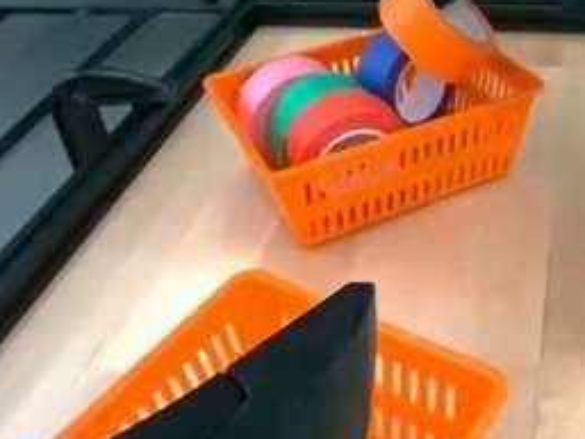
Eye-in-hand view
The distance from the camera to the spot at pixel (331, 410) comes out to 7.8 centimetres.
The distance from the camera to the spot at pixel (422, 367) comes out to 24.5 centimetres.
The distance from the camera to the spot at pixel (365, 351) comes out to 9.3 centimetres.
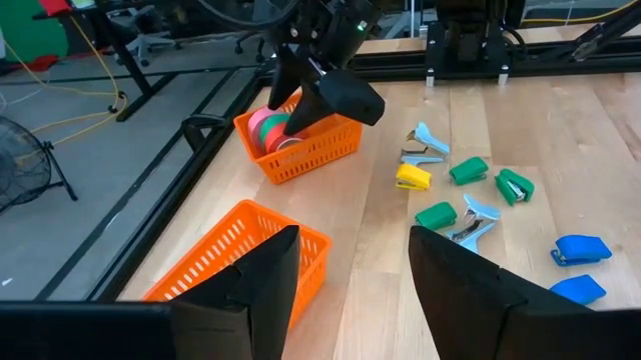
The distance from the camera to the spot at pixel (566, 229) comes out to 30.6 centimetres.
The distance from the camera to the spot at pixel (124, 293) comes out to 34.4 centimetres.
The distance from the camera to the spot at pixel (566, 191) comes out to 33.6 centimetres.
